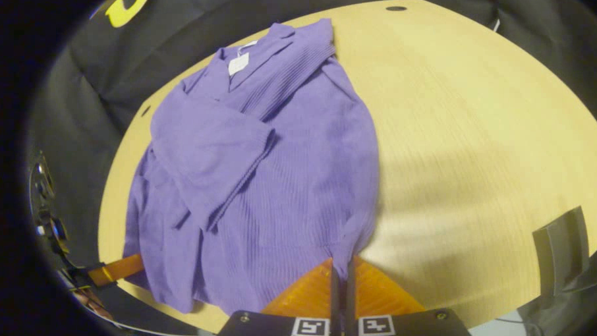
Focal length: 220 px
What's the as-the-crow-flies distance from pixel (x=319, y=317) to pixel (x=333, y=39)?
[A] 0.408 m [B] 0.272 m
A
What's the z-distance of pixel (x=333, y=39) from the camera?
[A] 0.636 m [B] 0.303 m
B
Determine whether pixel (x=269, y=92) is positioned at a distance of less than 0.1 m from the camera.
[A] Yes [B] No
B
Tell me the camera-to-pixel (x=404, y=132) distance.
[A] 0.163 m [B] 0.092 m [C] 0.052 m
A
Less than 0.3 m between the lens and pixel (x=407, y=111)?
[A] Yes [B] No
A
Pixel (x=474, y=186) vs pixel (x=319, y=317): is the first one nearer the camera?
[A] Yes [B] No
B
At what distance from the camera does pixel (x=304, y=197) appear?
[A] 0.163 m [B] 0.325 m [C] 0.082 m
A
